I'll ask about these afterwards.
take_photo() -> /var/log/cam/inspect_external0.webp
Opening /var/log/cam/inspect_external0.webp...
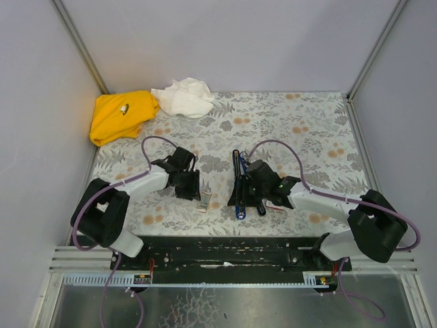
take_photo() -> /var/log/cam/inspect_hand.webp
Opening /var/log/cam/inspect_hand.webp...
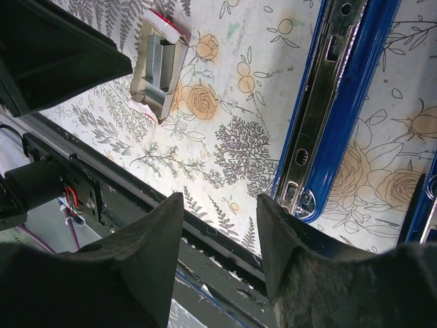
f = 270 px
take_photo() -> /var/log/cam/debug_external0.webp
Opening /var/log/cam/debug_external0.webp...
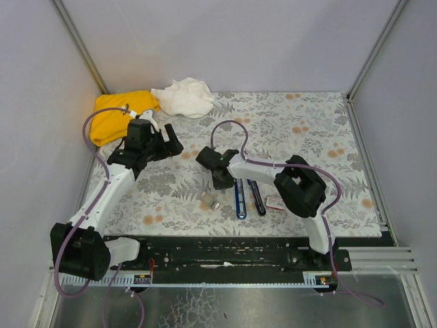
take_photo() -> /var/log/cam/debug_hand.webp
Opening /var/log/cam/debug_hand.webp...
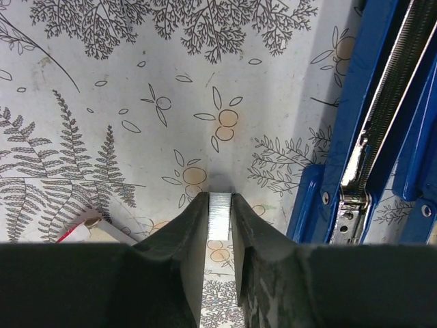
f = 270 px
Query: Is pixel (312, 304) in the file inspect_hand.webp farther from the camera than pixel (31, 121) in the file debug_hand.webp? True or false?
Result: false
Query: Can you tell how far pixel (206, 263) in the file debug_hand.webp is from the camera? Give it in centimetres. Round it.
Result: 18
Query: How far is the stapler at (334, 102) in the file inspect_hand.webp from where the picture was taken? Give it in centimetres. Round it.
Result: 13
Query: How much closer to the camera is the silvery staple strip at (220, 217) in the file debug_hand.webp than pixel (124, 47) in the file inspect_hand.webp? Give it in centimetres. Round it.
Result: 8
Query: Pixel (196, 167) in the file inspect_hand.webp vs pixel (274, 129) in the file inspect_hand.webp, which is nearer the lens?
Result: pixel (274, 129) in the file inspect_hand.webp
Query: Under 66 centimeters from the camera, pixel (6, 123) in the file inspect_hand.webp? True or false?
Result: true
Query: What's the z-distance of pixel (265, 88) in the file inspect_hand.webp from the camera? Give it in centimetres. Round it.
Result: 17
